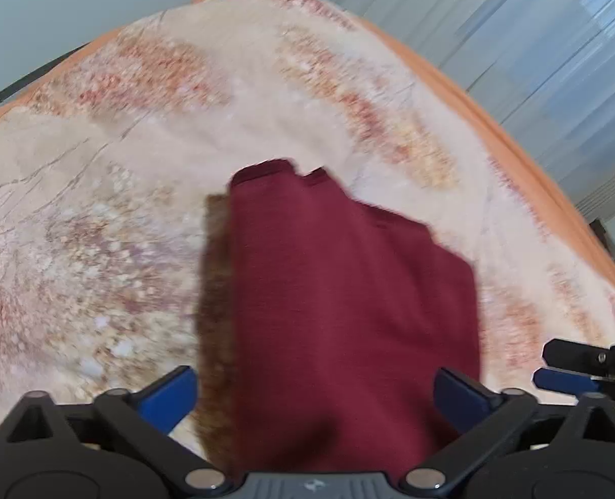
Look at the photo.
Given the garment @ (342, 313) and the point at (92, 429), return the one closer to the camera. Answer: The point at (92, 429).
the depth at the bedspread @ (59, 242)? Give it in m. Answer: 0.170 m.
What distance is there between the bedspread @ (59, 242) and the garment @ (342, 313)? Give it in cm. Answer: 16.0 cm.
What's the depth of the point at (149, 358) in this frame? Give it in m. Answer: 0.168 m.
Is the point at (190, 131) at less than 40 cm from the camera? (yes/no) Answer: Yes.
